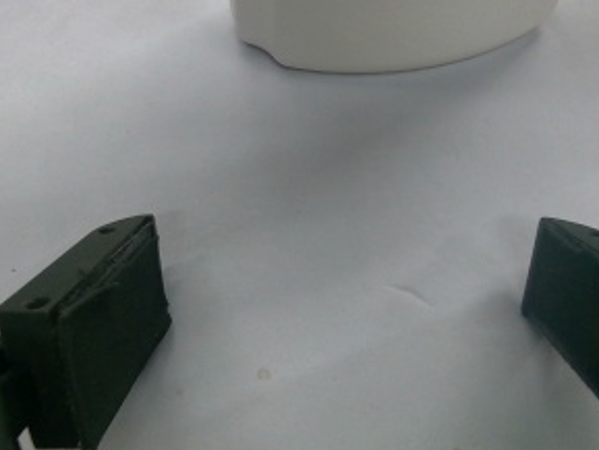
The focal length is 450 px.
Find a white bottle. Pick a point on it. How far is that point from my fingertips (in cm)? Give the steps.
Where the fingertips would meet: at (357, 257), depth ≈ 11.2 cm
White bottle: at (322, 36), depth ≈ 12.6 cm
Forward = object depth - fingertip depth = 12.6 - 11.2 = 1.4 cm
Right of the fingertips ≈ -0.8 cm
Down from the fingertips ≈ -6.2 cm
Total distance = sqrt(forward^2 + right^2 + down^2) = sqrt(1.4^2 + (-0.8)^2 + (-6.2)^2) = 6.4 cm
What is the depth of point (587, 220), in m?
0.12
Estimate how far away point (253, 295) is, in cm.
10.5
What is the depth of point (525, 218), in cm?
11.5
